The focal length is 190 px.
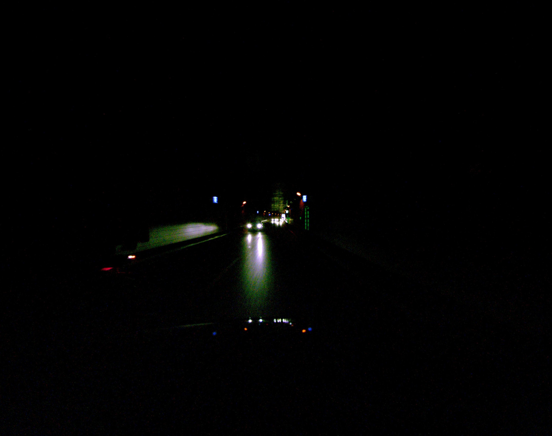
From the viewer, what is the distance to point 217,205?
1946 cm

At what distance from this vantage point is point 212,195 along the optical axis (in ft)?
58.3

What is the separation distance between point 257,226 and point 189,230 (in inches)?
444

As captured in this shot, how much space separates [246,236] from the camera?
1798cm

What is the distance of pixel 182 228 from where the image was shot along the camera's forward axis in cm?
1242

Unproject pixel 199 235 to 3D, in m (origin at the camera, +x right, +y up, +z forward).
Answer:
(-6.01, -1.23, 15.05)

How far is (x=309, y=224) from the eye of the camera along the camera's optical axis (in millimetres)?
17408

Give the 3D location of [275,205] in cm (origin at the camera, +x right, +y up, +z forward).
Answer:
(-29, 355, 4547)

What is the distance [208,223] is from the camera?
1698cm

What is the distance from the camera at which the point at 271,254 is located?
9033 mm

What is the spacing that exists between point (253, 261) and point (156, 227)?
5.72m

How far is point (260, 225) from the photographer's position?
2440 centimetres

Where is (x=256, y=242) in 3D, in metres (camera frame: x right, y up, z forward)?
(-1.48, -1.54, 13.64)

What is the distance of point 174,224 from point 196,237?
319cm

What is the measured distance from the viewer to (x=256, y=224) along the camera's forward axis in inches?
961
